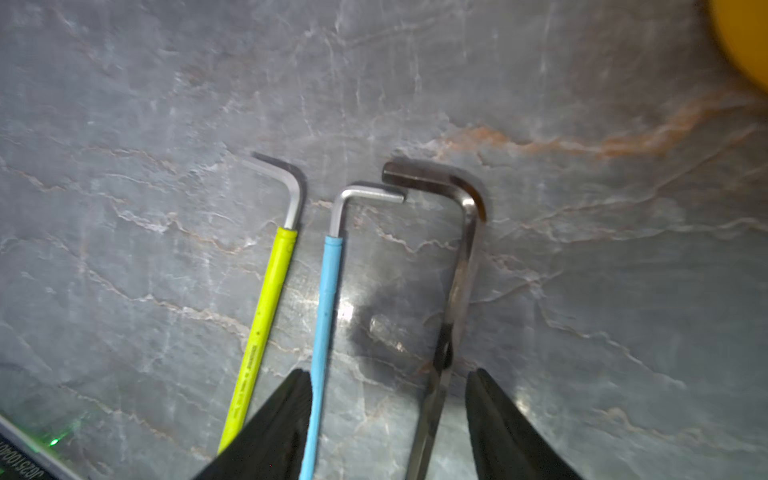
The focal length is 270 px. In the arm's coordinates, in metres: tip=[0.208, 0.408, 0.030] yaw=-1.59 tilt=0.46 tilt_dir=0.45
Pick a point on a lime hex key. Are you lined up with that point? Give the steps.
Lime hex key: at (262, 164)
Spot straight below the gripper: (395, 361)
Offset right in the picture ≈ -0.059 m
Offset up in the picture ≈ 0.078 m
Picture right, in the arm's axes = (cos(yaw), sin(yaw)) = (cos(-1.59), sin(-1.59)) = (-0.019, -1.000)
Picture up, in the arm's axes = (-sin(yaw), cos(yaw)) = (1.000, -0.019)
Move = offset right × picture right + offset up × picture up = -0.059 × (-0.019, -1.000) + 0.078 × (1.000, -0.019) = (0.079, 0.058) m
Goal = tip + move = (0.208, 0.408) + (0.079, 0.058) = (0.287, 0.466) m
Length of the move = √(0.079² + 0.058²) = 0.098 m
Lined up (within 0.02 m)? 0.098 ≥ 0.02, so no
